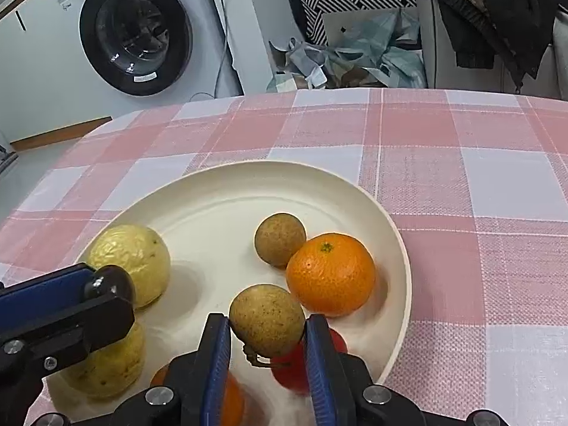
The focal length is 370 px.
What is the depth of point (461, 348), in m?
0.143
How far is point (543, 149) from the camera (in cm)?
21.5
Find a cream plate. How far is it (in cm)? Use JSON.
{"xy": [206, 214], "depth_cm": 24.2}
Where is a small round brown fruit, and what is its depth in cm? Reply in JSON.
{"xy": [279, 235], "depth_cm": 18.5}
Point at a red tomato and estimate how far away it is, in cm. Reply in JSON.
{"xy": [289, 370], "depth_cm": 13.5}
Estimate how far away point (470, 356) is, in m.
0.139
